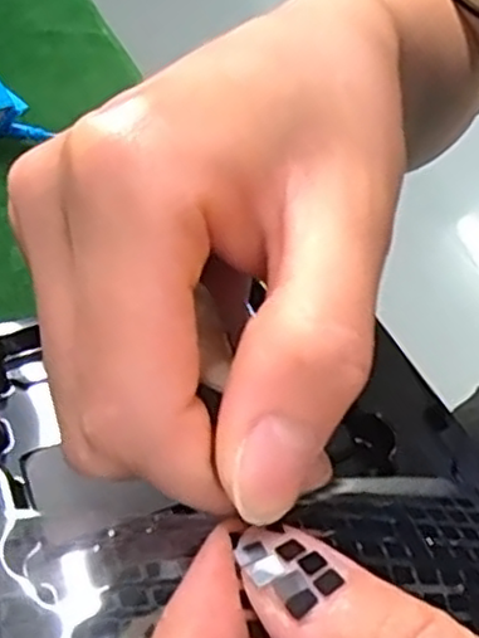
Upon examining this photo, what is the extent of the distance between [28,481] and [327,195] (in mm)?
142

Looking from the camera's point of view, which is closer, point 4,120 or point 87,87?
point 4,120

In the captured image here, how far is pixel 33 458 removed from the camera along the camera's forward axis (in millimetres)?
244

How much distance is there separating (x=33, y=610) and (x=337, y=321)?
0.405ft

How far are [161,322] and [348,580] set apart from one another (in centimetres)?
4.8

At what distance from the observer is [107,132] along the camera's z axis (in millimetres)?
130

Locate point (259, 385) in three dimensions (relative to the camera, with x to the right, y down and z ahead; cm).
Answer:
(0.3, 1.0, 13.0)

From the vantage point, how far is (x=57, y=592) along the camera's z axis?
0.219 metres

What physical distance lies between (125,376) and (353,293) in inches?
1.56

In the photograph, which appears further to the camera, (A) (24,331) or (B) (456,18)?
(B) (456,18)

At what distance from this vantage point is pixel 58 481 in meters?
0.239

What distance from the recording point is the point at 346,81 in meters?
0.159

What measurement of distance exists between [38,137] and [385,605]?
33.2cm

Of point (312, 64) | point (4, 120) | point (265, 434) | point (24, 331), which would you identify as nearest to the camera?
point (265, 434)

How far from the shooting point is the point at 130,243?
0.126m

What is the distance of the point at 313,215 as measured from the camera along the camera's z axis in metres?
0.143

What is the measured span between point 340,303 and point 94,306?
39mm

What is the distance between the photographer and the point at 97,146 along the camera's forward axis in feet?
0.421

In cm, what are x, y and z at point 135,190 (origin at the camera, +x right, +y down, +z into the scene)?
(-1.7, -2.0, 12.7)

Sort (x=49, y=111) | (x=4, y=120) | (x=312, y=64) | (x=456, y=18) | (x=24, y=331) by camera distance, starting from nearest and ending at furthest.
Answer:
(x=312, y=64) → (x=24, y=331) → (x=456, y=18) → (x=4, y=120) → (x=49, y=111)

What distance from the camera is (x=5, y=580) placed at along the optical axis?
21.1cm

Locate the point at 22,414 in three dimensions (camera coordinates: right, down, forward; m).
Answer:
(-0.070, 0.031, 0.258)
